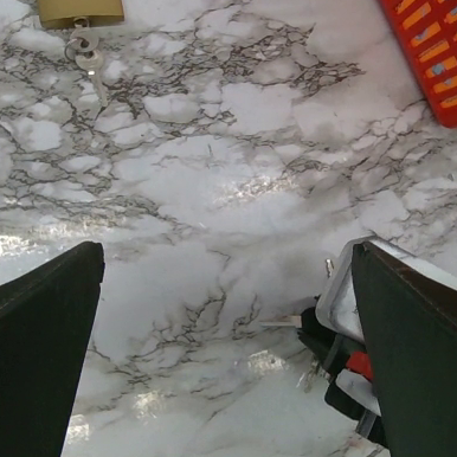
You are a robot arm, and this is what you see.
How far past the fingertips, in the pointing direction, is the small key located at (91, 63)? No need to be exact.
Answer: Approx. 20cm
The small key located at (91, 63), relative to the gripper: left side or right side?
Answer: Left
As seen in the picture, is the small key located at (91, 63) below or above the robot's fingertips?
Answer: Above
